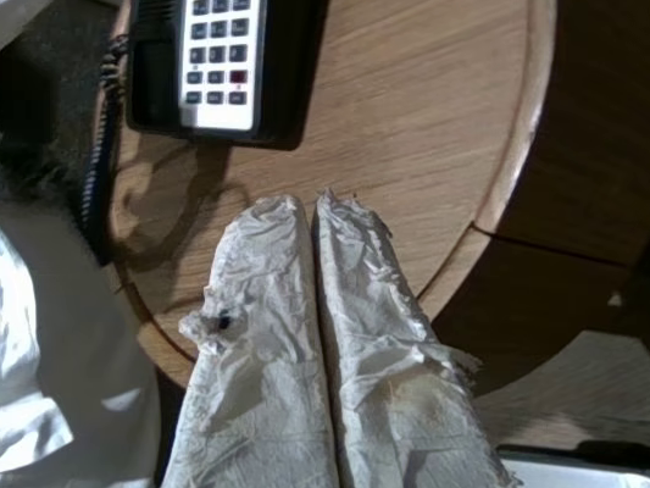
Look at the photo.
Please compare point (103, 370) and point (167, 109) and say which is nearer to the camera.
Answer: point (167, 109)
Which has the lower depth value, point (145, 204) or point (48, 270)?
Answer: point (145, 204)
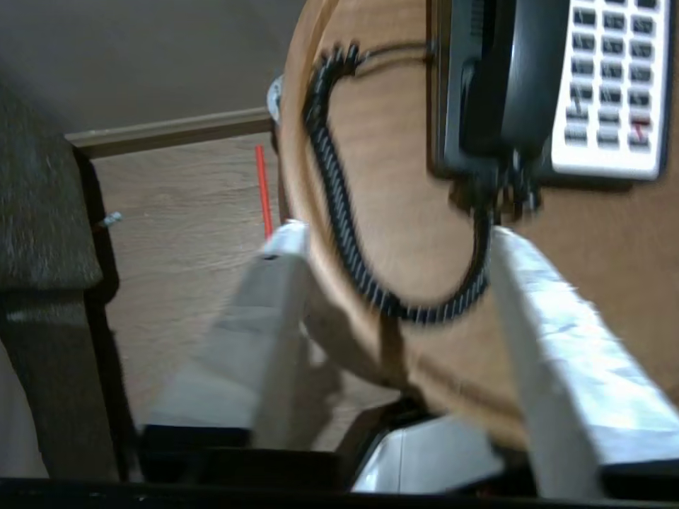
Please compare point (144, 76) and point (408, 56) and say which is nearer to the camera.
Answer: point (408, 56)
Which has the lower depth value, point (108, 233) or point (579, 80)?
Answer: point (579, 80)
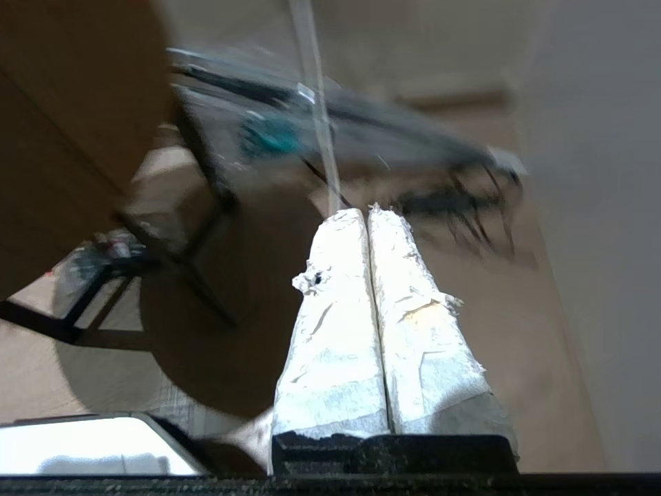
Please compare point (455, 207) and point (632, 441) and say which is nearer to the camera.
Answer: point (632, 441)
Which has the lower depth value, point (575, 347) or point (438, 424)?
Answer: point (438, 424)
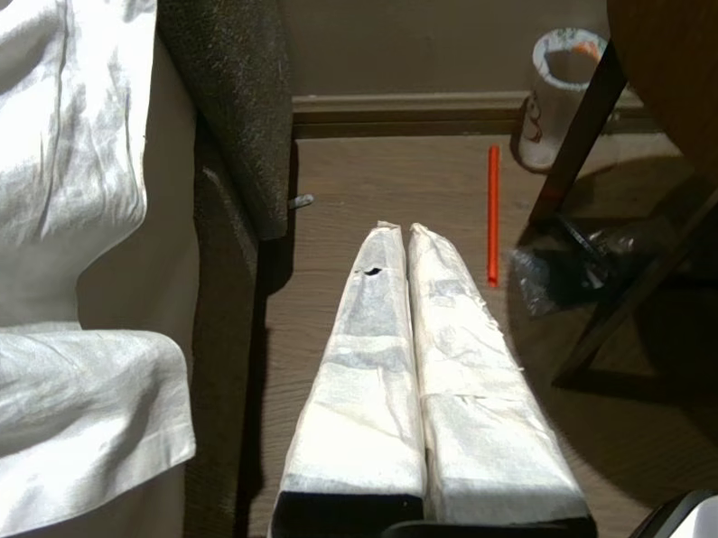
Please compare point (503, 293) and point (11, 496) and say which is nearer to the camera.
Answer: point (11, 496)
